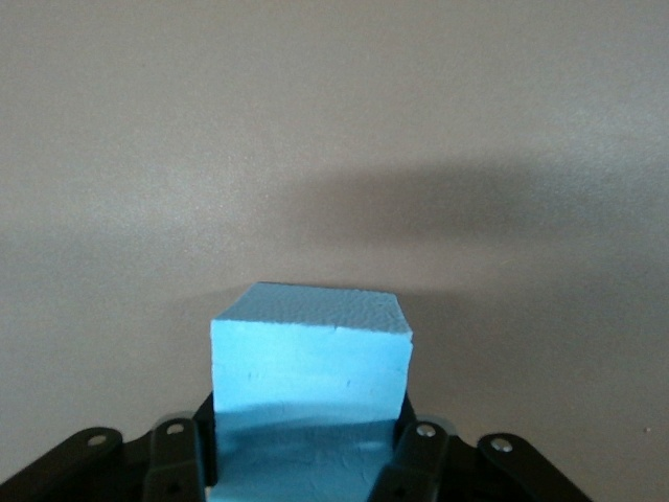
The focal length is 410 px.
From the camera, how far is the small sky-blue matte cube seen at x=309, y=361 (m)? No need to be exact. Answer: approximately 0.11 m
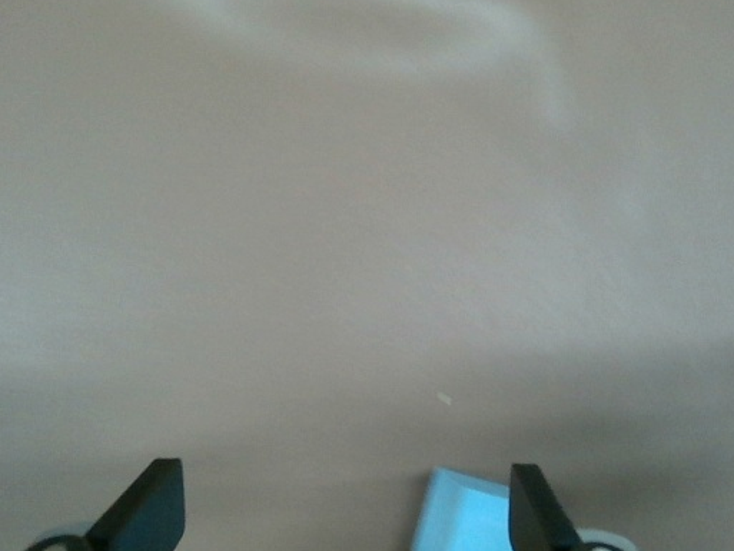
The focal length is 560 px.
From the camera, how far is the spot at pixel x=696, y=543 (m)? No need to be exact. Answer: approximately 0.40 m
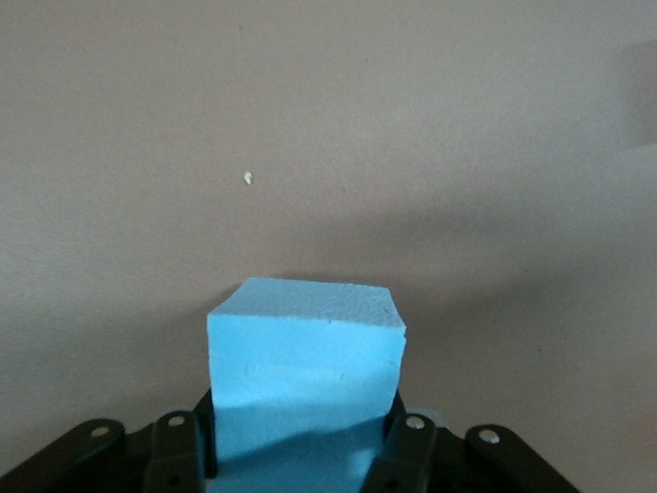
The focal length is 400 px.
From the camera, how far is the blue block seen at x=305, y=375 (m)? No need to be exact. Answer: approximately 0.11 m
